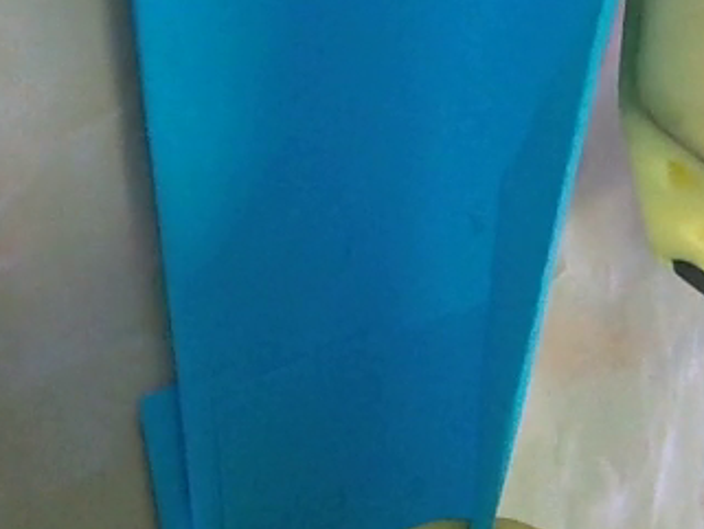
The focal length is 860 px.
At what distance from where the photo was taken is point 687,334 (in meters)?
0.204

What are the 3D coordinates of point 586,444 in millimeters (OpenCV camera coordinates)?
(43, 33, 155)

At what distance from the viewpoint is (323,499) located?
0.305ft

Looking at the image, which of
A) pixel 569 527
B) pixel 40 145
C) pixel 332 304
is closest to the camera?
pixel 40 145

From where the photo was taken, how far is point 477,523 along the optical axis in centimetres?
7.9

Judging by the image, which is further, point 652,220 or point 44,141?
point 652,220

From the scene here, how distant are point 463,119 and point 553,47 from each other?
1.3 centimetres

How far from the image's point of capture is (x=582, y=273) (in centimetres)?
15.4

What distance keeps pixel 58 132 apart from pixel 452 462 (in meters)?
0.055

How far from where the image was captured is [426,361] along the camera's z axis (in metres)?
0.097

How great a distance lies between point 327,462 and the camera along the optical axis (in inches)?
3.66

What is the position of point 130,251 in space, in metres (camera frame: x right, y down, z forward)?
(-0.019, -0.001, 0.078)

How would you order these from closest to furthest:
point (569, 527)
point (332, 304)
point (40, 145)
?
point (40, 145)
point (332, 304)
point (569, 527)

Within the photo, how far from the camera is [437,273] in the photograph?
0.096 metres

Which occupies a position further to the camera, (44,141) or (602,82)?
(602,82)

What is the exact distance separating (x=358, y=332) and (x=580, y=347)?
2.87 inches

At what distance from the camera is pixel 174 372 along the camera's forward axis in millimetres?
82

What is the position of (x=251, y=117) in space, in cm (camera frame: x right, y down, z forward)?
(-1.0, -1.4, 8.5)

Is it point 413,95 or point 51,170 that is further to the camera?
point 413,95

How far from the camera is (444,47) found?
0.093m

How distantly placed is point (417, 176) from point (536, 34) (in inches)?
0.81
